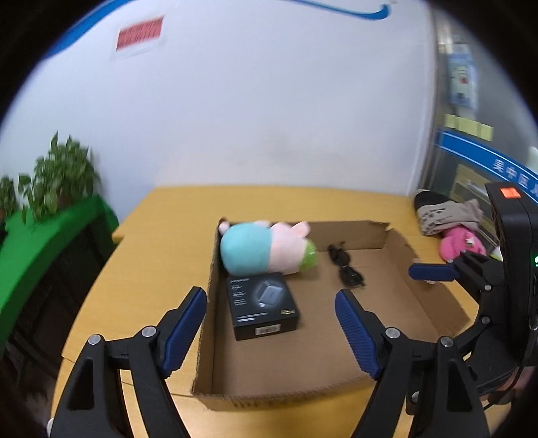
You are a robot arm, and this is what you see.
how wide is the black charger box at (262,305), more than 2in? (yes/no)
Yes
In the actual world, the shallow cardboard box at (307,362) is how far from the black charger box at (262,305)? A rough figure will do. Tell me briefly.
Close to 4in.
